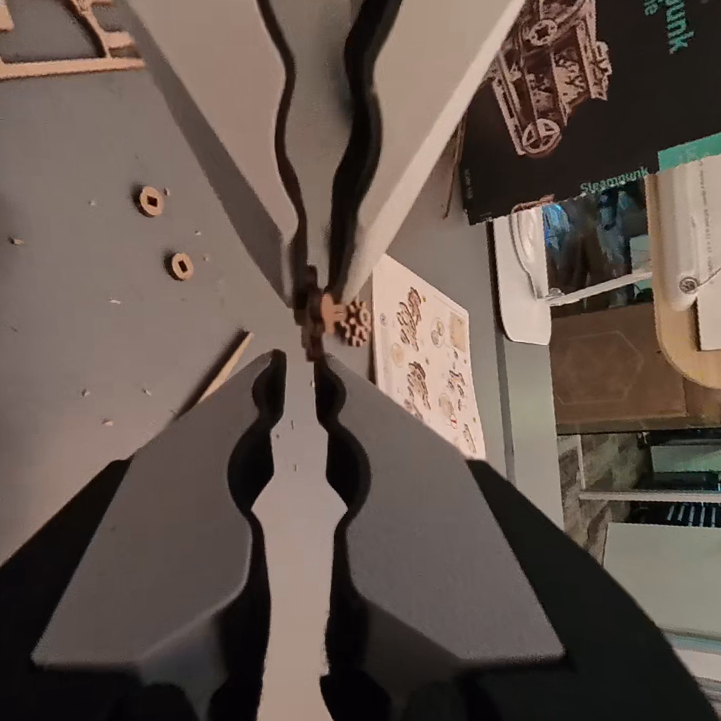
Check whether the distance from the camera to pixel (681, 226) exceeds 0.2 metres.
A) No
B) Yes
B

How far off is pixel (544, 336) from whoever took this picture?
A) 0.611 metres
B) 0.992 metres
A

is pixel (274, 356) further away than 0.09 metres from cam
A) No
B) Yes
B

